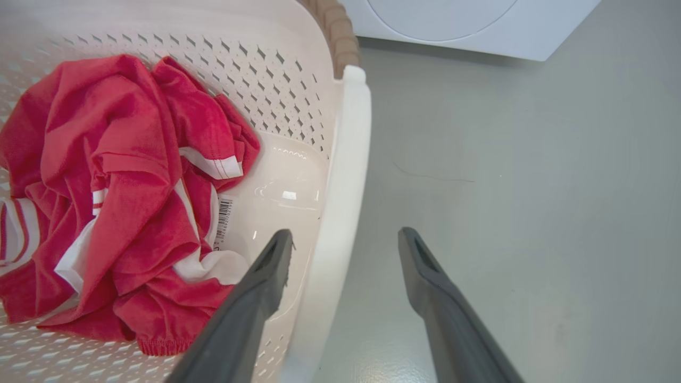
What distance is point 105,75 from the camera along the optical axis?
0.160 meters

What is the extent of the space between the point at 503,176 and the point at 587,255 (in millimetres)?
102

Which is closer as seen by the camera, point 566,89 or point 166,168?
point 166,168

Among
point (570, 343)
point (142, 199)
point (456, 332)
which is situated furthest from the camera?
point (570, 343)

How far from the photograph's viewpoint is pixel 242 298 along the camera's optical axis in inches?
2.78

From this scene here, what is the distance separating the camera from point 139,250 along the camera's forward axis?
16.2 cm

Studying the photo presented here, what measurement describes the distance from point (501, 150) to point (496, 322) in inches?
6.34

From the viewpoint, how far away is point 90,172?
0.541 ft

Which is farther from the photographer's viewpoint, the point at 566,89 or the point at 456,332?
the point at 566,89

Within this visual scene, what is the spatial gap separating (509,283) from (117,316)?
0.307 meters

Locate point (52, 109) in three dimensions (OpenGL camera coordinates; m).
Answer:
(-0.181, 0.064, -0.154)

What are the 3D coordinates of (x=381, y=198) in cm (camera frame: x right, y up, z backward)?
(3.8, 1.3, -24.4)

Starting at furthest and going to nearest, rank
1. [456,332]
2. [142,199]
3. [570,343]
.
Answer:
[570,343] > [142,199] > [456,332]

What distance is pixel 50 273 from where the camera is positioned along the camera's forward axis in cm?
16.4

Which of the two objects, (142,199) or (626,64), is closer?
(142,199)

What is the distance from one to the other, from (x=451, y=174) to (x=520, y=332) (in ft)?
0.495

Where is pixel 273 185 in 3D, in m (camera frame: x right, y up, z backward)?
(-0.055, 0.022, -0.212)

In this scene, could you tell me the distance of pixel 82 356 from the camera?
153 mm

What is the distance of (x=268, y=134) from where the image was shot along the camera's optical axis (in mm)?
210

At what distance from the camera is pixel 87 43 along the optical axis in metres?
0.165

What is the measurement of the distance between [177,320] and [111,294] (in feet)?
0.175

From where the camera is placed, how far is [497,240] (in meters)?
0.238

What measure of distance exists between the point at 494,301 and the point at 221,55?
0.284 m
